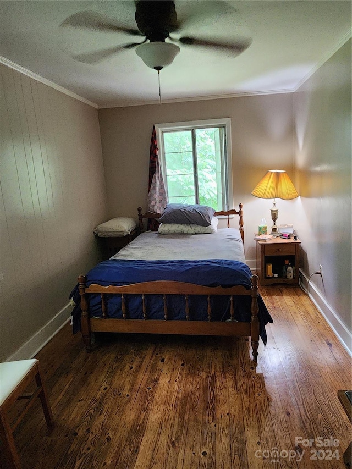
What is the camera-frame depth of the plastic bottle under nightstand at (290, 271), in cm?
361.1
